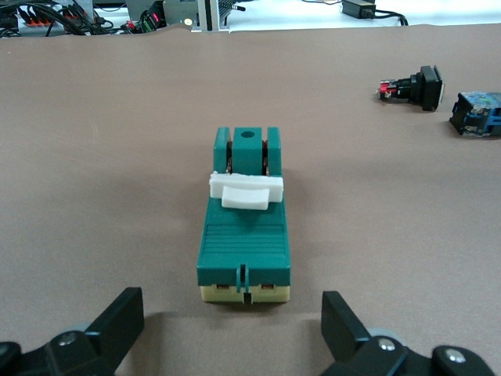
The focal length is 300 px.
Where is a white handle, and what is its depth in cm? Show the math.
Location: (246, 192)
Edge pixels: (211, 189), (282, 194)
Apparent size = sqrt((282 - 211)^2 + (194 - 189)^2) = 71 px
Actual size ≈ 3.7 cm
Distance from the camera = focal length * actual size / apparent size = 300 * 3.7 / 71 = 15.6 cm
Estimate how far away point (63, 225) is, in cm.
20.1
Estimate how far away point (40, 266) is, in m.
0.175
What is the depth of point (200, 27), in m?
0.622
